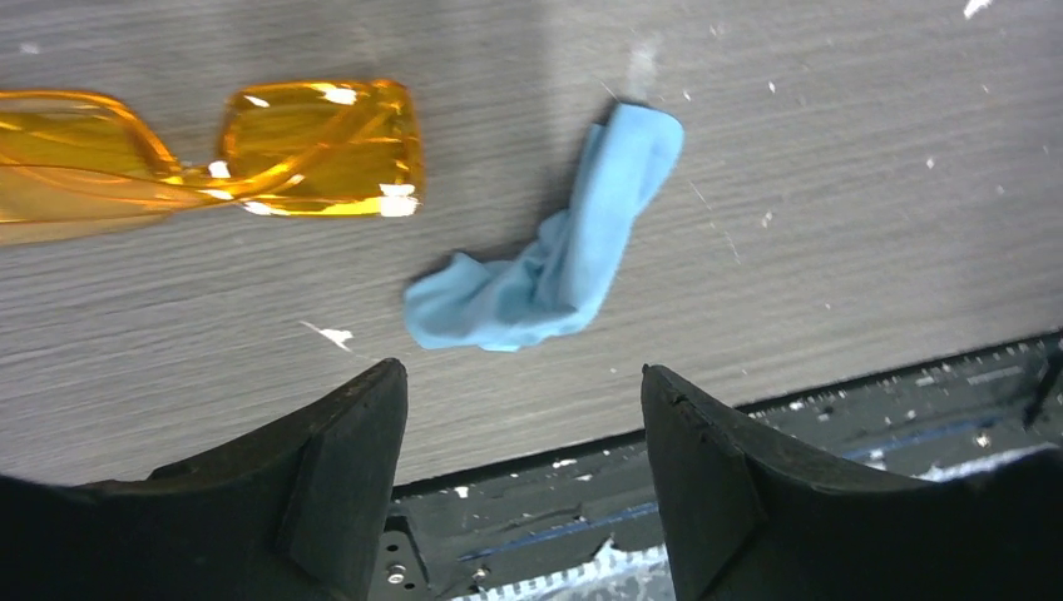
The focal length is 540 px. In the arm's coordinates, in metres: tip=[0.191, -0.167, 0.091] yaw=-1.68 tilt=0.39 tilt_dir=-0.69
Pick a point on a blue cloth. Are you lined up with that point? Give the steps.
Blue cloth: at (497, 306)
Where the gripper would land: (480, 247)
Error right in the image ≈ 0.001 m
Error up in the image ≈ -0.011 m
Image right, in the arm's axes = (cos(yaw), sin(yaw)) = (cos(-1.68), sin(-1.68)) = (-0.109, -0.994)
Image up, in the arm's axes = (-sin(yaw), cos(yaw)) = (0.994, -0.109)
Move = error right × image right + error up × image up = 0.001 × (-0.109, -0.994) + (-0.011) × (0.994, -0.109) = (-0.011, 0.000) m
Target = tip + move = (0.191, -0.167) + (-0.011, 0.000) = (0.180, -0.167) m
Length of the move = √((-0.011)² + 0.000²) = 0.011 m
Lined up (within 0.02 m)? 0.011 < 0.02, so yes
